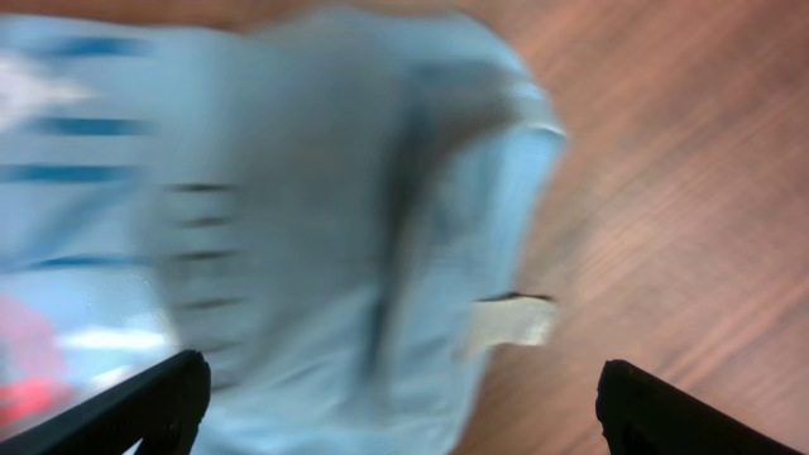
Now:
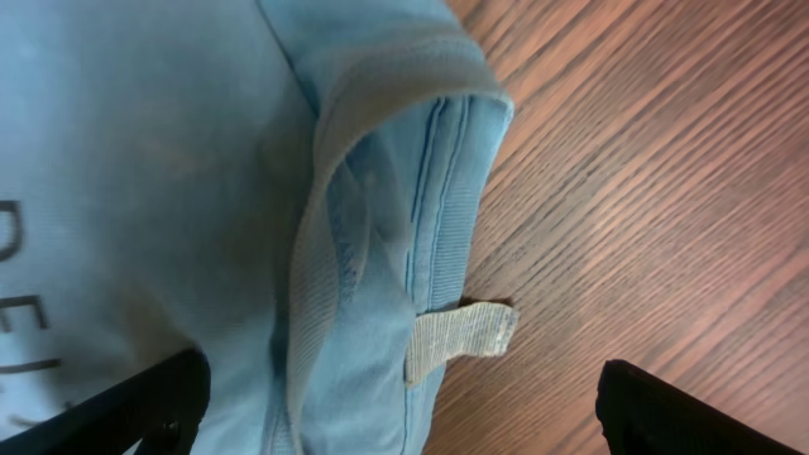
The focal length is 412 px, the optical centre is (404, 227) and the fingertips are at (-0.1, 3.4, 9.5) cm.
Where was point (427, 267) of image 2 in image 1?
[485, 263]
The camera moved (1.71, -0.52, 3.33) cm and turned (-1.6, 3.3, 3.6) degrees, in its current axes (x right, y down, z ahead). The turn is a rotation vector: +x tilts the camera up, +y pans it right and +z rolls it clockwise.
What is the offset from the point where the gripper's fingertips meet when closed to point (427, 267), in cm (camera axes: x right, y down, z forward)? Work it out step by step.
Match in image 1: (485, 263)
Lens distortion: small
Corrected for the turn = (485, 263) rotated by (1.6, -3.3, -3.6) degrees = (462, 247)
Disparity in x = 462 - 427 = 35 px
Pixels from centre = 462 - 404 = 58 px
Depth = (focal length · move right - pixels from centre · move ahead) / disparity = (412 · 1.71 - 58 · 3.33) / 35 = (704.52 - 193.14) / 35 = 511.38 / 35 = 14.6 cm
Right of the camera = (x - centre x) · depth / focal length = (427 - 404) · 14.6 / 412 = 0.8 cm
Down from the camera = (y - centre y) · depth / focal length = (267 - 227) · 14.6 / 412 = 1.4 cm
Offset = (right, down, depth) - fingertips = (0.8, 1.4, 14.6) - (-0.1, 3.4, 9.5) = (0.9, -2.0, 5.1) cm
Is that point where the fingertips would close? no
